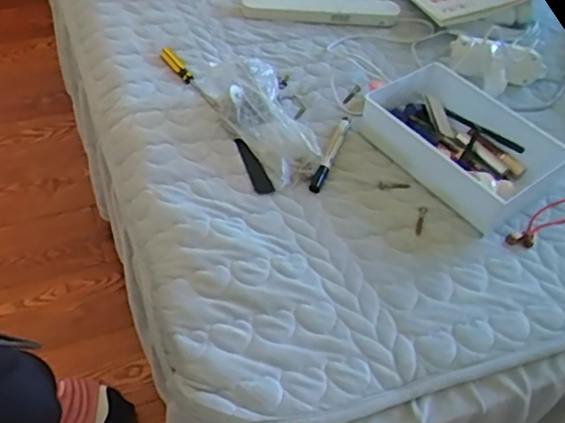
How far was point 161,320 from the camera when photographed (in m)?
0.574

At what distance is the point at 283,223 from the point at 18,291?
0.648 m

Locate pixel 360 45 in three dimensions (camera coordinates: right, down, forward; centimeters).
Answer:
(12.5, -26.6, 90.0)

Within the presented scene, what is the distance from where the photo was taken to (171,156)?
0.682 m

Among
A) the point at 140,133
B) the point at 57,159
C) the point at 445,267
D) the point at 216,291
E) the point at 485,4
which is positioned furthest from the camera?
the point at 57,159

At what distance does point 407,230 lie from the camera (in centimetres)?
65.3

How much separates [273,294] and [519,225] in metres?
0.323

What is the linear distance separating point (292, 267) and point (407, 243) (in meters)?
0.142

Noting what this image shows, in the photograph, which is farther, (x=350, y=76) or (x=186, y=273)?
(x=350, y=76)

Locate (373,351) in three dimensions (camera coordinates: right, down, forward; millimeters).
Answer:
(88, 136, 544)

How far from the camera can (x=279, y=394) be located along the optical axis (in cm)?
50.5

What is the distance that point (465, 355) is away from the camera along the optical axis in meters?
0.553

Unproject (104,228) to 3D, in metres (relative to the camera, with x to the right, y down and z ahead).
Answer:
(-0.361, 0.034, 1.113)

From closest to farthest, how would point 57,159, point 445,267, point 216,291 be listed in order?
point 216,291, point 445,267, point 57,159

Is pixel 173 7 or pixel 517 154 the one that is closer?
pixel 517 154

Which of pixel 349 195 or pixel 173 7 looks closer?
pixel 349 195

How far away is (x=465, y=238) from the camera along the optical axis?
0.663 metres

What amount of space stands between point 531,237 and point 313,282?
0.907ft

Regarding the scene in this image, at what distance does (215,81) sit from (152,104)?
9.1cm

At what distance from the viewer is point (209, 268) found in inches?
22.89

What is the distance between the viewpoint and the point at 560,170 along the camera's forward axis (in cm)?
71.9

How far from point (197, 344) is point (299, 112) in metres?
0.380

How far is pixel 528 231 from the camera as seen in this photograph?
0.678 metres
